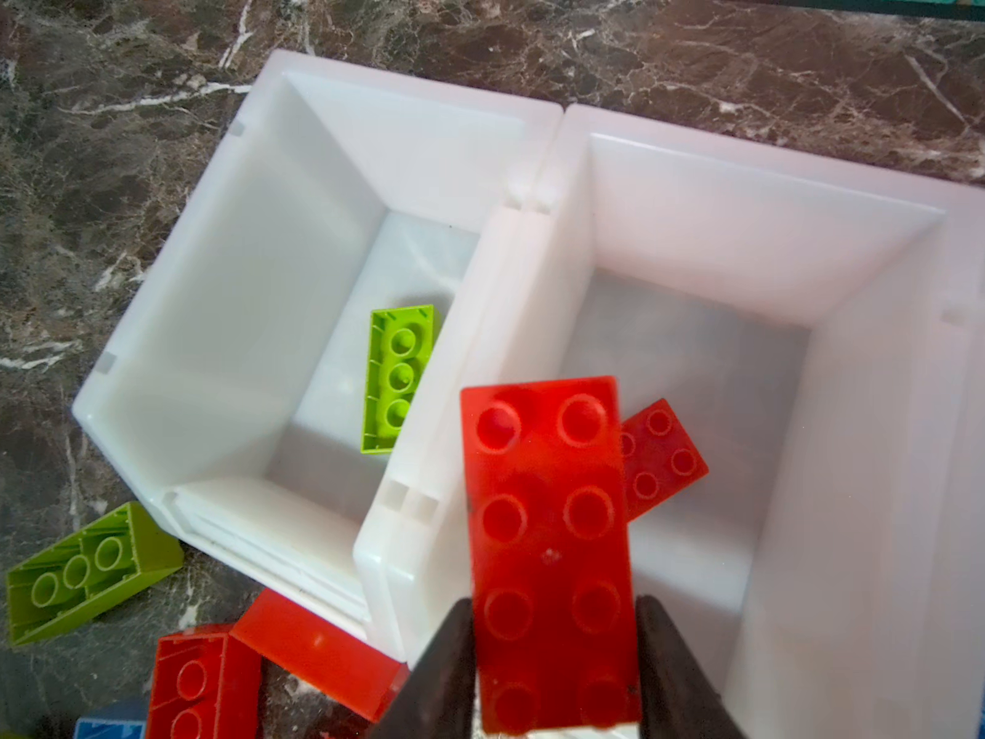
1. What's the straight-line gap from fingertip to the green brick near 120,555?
20.9 cm
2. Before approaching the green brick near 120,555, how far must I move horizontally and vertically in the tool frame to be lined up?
left 18.8 cm / down 5.8 cm
